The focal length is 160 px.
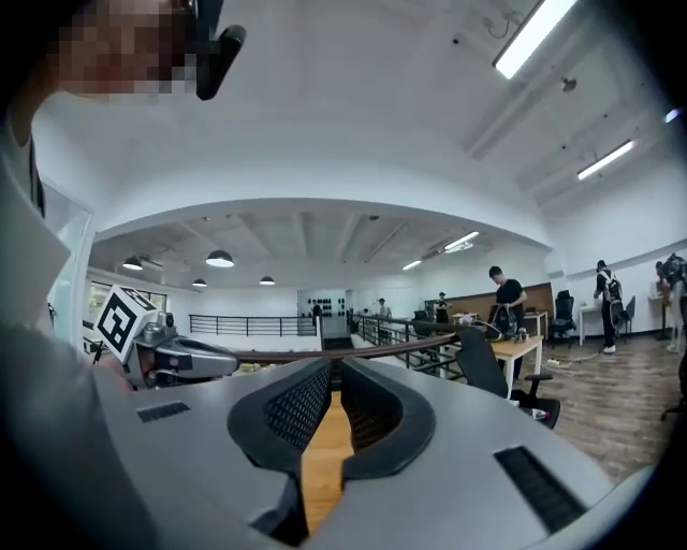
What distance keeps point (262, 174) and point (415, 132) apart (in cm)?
193.9

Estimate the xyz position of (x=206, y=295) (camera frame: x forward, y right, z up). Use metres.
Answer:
(5.289, -5.408, -0.844)

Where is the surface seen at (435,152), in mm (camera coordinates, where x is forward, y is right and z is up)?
(1583, 1158, 1541)

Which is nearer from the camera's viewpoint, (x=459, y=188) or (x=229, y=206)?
(x=229, y=206)

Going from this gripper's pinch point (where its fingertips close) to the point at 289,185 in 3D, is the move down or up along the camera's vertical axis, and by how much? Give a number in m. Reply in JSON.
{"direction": "up", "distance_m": 0.763}

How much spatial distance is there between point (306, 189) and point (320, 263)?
5171 millimetres

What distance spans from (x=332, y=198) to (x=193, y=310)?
7327 mm

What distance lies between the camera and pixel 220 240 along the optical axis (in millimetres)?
4029

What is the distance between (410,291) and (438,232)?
2929 mm

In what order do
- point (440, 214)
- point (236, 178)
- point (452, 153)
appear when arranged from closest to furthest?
1. point (236, 178)
2. point (440, 214)
3. point (452, 153)

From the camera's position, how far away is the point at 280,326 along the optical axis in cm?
569.5

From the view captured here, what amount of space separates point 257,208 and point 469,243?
4705mm

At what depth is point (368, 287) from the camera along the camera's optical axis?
20.756ft

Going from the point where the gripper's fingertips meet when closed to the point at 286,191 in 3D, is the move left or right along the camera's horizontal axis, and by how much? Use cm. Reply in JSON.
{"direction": "left", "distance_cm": 43.5}

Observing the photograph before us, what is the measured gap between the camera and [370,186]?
1283 mm

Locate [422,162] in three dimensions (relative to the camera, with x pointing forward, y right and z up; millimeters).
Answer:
(1491, 886, 1250)

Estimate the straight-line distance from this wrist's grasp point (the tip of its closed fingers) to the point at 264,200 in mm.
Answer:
1344

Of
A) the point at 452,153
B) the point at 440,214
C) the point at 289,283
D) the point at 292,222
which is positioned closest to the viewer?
the point at 440,214

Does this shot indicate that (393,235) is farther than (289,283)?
No

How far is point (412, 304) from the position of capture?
6277 mm

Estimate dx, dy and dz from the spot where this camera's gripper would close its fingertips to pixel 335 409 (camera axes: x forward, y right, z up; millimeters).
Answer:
(592, -32, -650)

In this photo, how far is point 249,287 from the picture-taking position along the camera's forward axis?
5.73 m

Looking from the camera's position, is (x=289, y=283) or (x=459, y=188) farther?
(x=289, y=283)

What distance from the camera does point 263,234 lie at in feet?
14.22

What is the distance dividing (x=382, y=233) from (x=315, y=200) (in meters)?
3.64

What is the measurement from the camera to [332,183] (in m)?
1.22

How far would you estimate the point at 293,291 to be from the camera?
6.05m
